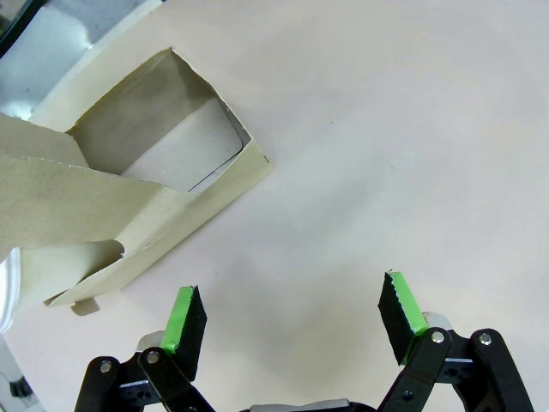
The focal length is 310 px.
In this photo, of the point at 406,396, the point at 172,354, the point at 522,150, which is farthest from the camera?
the point at 522,150

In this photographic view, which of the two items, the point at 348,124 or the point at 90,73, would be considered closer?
the point at 348,124

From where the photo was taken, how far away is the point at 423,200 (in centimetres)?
22.4

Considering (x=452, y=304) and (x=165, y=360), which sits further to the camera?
(x=452, y=304)

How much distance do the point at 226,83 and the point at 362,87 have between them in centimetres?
11.4

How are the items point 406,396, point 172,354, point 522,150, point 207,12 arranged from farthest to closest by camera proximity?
1. point 207,12
2. point 522,150
3. point 172,354
4. point 406,396

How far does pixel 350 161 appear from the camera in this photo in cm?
23.3

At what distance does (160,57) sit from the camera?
0.167 meters

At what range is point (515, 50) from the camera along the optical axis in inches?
8.47

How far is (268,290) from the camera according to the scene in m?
0.236

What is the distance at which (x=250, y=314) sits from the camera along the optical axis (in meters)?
0.237

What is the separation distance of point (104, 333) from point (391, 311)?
10.40 inches

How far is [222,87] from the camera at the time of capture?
250 mm

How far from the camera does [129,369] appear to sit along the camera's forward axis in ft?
0.285

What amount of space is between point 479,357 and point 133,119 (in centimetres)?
24.2

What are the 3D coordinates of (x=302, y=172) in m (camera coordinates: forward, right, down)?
(0.238, 0.022, -0.029)

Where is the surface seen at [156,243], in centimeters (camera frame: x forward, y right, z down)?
(20.2, -8.0, 2.2)

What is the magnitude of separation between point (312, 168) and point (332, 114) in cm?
4.7

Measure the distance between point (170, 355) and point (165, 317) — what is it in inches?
6.86

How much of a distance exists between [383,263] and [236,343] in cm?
13.3

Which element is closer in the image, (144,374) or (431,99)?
(144,374)

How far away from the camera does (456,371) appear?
0.084 metres

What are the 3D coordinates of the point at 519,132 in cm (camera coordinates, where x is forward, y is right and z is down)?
(21.4, 22.2, -7.1)
